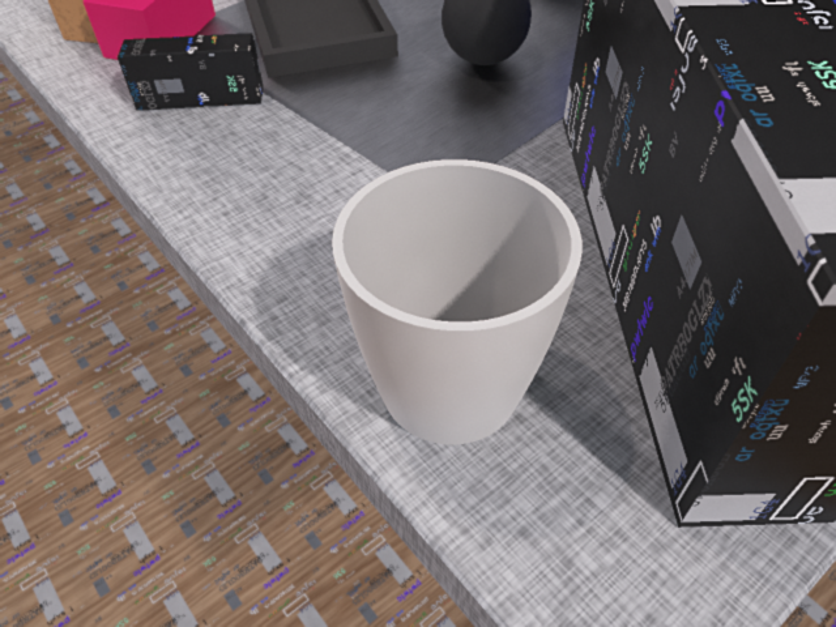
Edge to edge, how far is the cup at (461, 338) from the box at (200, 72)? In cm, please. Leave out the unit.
20.0
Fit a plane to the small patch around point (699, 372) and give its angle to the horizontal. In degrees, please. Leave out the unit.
90
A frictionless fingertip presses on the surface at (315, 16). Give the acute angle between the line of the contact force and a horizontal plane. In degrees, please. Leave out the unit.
90
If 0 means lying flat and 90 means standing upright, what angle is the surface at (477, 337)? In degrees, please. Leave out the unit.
88
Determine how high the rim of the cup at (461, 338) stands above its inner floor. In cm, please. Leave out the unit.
7.9
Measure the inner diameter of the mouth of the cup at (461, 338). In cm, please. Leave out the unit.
7.4
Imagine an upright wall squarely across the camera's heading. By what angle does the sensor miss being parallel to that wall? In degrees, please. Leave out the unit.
49
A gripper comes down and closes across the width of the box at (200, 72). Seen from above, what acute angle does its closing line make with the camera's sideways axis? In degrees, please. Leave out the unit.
86
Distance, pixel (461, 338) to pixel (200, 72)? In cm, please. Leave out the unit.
29.1
